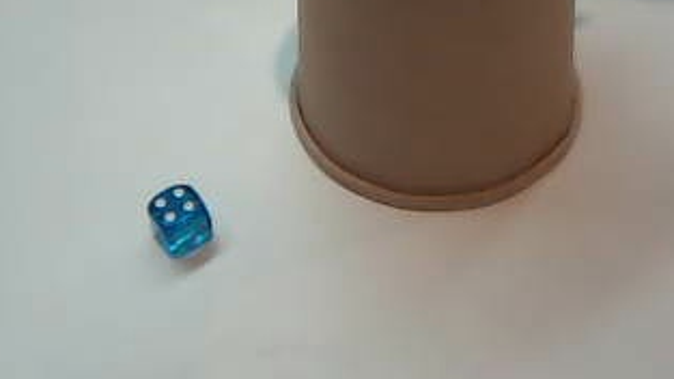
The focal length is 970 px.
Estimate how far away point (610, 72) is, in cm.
25.1
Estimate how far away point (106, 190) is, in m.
0.242
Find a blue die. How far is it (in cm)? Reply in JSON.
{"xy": [179, 216], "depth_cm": 21.9}
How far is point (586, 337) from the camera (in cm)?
20.3
